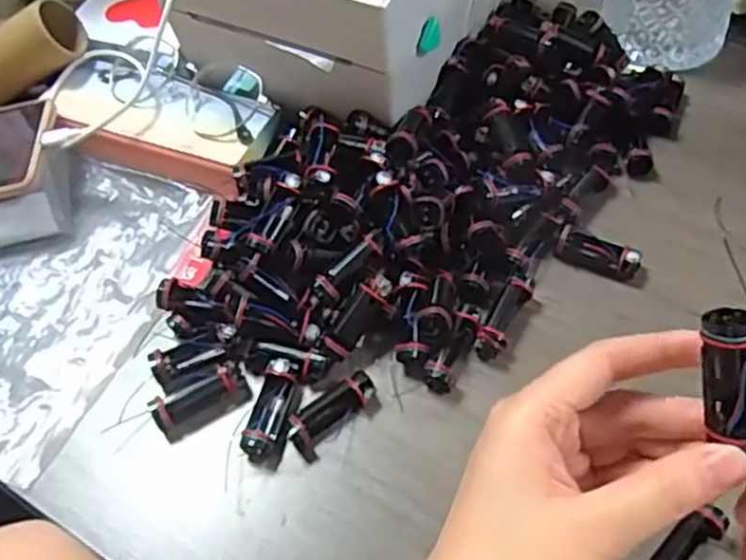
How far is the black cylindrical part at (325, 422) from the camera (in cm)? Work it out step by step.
Edges: (366, 373), (294, 448)
Physical span ≈ 5.3 cm
Apparent span = √((366 - 294)² + (448 - 373)²) = 104 px
Focal length ≈ 760 px
Depth = focal length × physical span / apparent span = 760 × 5.3 / 104 = 38.7 cm
